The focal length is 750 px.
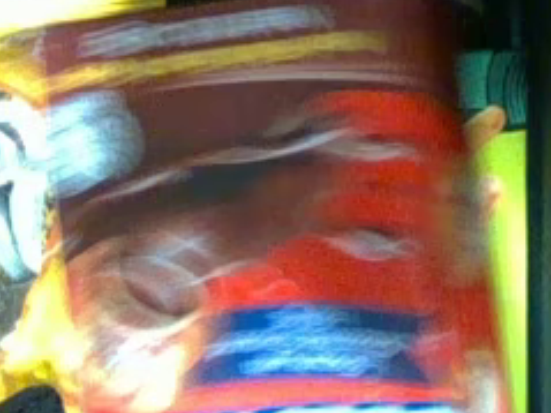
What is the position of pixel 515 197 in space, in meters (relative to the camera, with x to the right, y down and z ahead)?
(0.049, -0.002, 0.147)

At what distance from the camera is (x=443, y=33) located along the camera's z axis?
137 mm

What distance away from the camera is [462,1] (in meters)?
0.14

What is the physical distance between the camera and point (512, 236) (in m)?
0.15

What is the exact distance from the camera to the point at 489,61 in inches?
5.67

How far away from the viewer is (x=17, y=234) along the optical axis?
0.16 m

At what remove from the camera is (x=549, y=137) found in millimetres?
136

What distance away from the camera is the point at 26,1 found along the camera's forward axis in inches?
6.37

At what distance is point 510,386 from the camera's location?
0.15 meters

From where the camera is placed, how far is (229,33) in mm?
135
